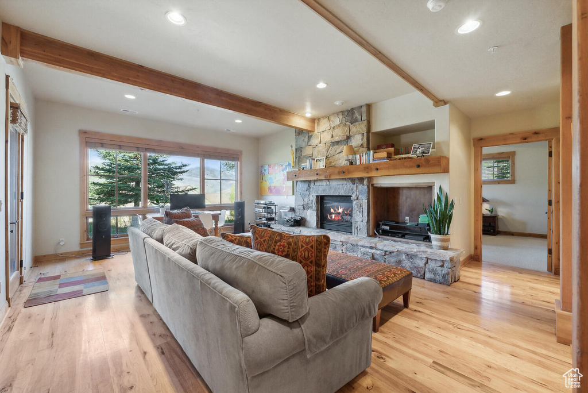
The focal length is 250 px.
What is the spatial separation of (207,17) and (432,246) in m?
3.67

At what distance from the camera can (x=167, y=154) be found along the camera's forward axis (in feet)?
18.3

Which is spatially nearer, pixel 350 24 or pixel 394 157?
pixel 350 24

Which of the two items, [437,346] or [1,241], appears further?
[1,241]

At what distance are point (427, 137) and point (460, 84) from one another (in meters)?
1.17

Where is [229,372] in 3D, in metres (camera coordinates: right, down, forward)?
(-0.29, 0.79, 1.14)

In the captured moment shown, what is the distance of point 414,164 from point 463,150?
43.7 inches

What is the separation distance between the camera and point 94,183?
15.8ft

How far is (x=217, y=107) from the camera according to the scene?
3598 mm

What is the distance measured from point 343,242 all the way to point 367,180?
1112 millimetres

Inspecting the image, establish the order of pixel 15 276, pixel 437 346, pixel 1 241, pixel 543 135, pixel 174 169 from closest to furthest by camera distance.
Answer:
pixel 437 346, pixel 1 241, pixel 15 276, pixel 543 135, pixel 174 169

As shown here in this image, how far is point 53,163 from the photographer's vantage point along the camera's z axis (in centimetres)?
427

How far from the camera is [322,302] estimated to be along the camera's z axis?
1.29m

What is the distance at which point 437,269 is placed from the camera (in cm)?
317

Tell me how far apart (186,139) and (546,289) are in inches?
259

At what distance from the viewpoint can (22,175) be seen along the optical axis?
10.7ft

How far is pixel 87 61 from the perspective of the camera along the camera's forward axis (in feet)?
8.39

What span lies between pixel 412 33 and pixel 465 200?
2958 mm

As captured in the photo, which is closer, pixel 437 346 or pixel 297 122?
pixel 437 346

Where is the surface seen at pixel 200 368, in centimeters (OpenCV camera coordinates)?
(-54, 100, 146)

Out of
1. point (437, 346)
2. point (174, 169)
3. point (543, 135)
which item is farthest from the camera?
point (174, 169)

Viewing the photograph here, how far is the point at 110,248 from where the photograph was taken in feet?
14.5

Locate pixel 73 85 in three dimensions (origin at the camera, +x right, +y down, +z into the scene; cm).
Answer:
(-314, -158, 358)
